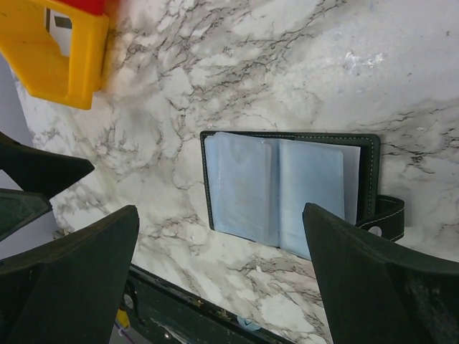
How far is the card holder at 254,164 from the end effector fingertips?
92 millimetres.

